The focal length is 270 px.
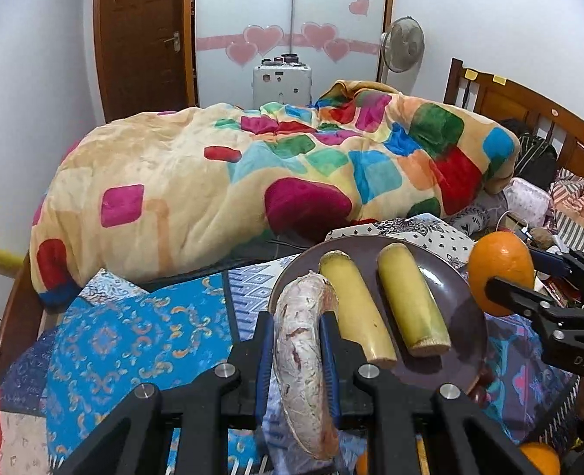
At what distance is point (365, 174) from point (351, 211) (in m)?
0.119

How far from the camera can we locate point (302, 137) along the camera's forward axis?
25.46 inches

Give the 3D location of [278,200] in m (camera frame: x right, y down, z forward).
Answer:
(-0.021, -0.056, 0.409)

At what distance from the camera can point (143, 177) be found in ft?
1.483

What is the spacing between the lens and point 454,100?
1.279 m

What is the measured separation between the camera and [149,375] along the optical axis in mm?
175

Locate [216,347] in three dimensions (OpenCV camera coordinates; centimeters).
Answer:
(-6.4, 9.0, 20.2)

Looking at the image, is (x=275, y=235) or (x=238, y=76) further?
(x=238, y=76)

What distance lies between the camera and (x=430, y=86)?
144.7 centimetres

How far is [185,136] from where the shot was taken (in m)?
0.656

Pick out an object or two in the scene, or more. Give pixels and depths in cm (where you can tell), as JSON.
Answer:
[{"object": "bulky multicoloured blanket", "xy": [254, 177], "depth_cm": 42.2}, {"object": "wooden headboard", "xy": [558, 124]}, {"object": "dark brown plate", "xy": [463, 316], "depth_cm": 20.3}]

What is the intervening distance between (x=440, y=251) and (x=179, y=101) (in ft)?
8.265

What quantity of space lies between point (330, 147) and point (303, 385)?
22.36 inches

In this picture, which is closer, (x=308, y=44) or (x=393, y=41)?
(x=393, y=41)

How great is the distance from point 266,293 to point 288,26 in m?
2.001

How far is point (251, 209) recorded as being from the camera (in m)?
0.408

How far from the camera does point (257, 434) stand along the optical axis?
147 mm

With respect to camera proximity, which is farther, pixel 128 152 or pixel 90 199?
pixel 128 152
